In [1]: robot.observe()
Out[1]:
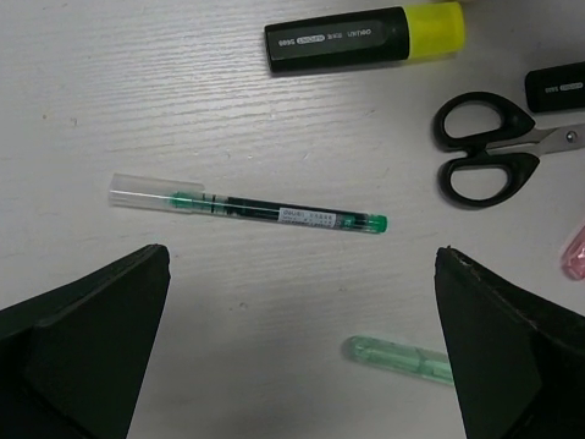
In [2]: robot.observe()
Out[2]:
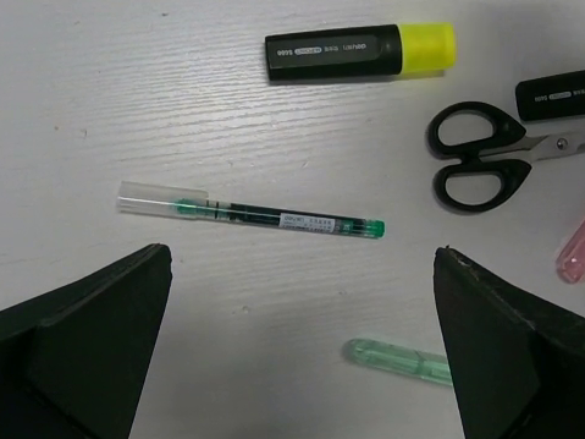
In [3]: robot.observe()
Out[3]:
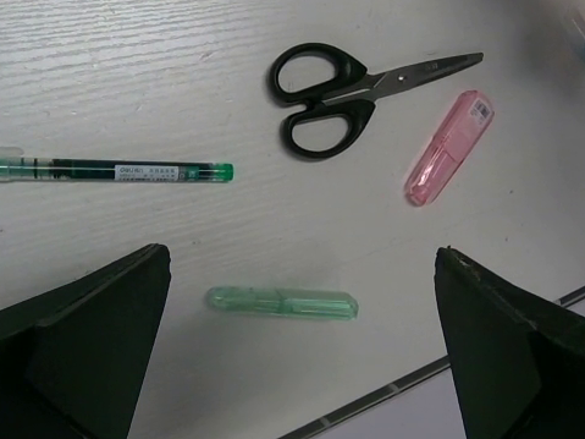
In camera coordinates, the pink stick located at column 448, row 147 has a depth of 30.3 centimeters.
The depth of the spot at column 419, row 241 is 31.8 centimeters.
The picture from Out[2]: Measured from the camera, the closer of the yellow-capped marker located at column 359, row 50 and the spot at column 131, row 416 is the spot at column 131, row 416.
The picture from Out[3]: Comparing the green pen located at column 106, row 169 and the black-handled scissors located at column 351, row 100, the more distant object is the black-handled scissors.
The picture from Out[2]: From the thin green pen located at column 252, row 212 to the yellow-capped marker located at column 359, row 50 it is 10.3 centimeters.
